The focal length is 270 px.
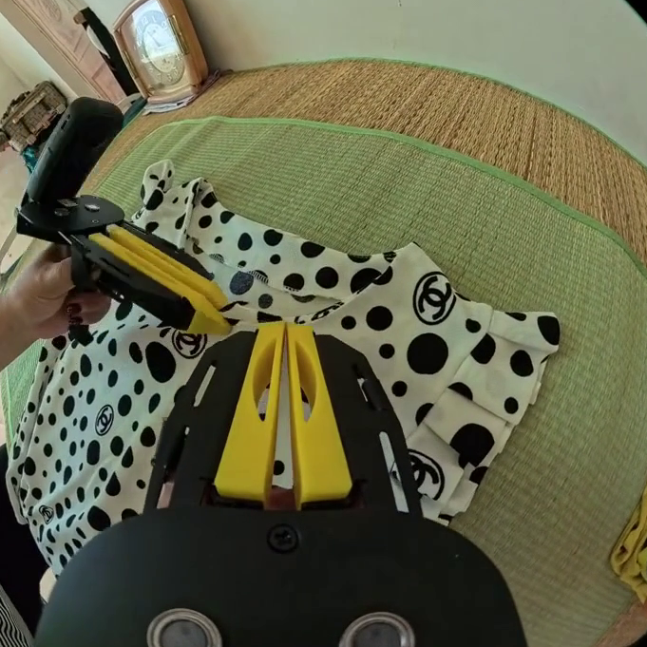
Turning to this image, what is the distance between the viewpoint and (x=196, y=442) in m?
0.06

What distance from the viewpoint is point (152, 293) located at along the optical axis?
0.442ft

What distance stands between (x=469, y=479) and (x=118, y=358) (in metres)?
0.31

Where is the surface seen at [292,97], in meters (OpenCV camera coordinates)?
(-0.035, -0.344, 0.319)

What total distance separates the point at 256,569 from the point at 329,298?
163 millimetres

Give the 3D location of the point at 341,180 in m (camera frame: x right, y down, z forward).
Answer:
(0.020, -0.133, 0.229)

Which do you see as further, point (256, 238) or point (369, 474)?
point (256, 238)

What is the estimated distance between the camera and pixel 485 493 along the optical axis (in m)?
0.12

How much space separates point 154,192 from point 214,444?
307 mm

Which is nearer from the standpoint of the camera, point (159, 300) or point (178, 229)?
point (159, 300)

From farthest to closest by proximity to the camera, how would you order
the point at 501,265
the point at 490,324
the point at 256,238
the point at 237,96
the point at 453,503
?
the point at 237,96
the point at 256,238
the point at 501,265
the point at 490,324
the point at 453,503

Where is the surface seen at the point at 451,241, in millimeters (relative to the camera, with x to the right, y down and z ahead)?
(99, -61, 187)

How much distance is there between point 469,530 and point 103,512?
0.29m

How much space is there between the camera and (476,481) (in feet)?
0.41

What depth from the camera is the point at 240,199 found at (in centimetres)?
25.2

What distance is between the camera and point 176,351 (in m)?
0.19

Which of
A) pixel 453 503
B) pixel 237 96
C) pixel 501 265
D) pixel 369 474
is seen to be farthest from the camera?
pixel 237 96

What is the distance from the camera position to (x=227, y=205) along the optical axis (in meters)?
0.25

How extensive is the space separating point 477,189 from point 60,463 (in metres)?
0.52

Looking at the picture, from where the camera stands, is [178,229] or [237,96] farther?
[237,96]

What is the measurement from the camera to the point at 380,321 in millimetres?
168

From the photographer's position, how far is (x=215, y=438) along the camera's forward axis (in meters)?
0.07

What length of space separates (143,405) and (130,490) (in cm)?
7.8
